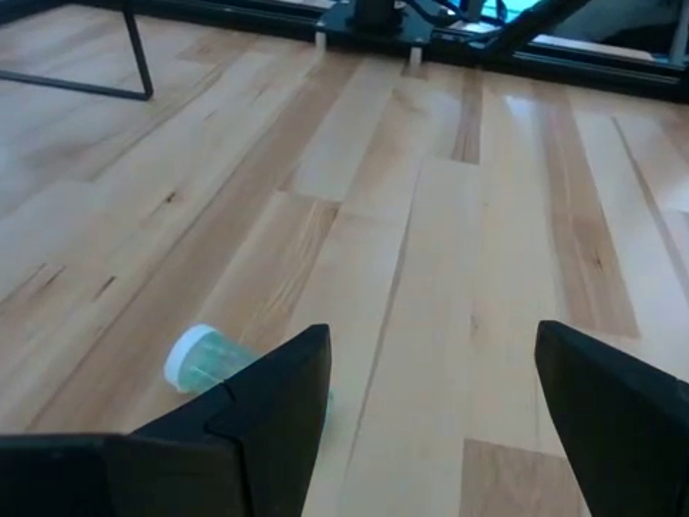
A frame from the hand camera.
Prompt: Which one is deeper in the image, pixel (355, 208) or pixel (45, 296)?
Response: It would be pixel (355, 208).

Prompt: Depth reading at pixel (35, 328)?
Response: 22.0cm, roughly.

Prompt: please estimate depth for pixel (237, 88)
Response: Estimated at 43.0cm.

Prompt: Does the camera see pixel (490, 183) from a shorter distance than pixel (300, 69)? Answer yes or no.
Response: yes

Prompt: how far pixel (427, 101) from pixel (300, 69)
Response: About 13.4cm.

